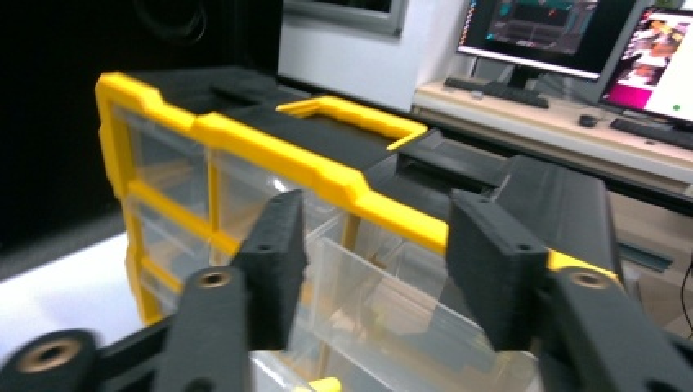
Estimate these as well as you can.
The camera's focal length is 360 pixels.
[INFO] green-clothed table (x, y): Green-clothed table not found.
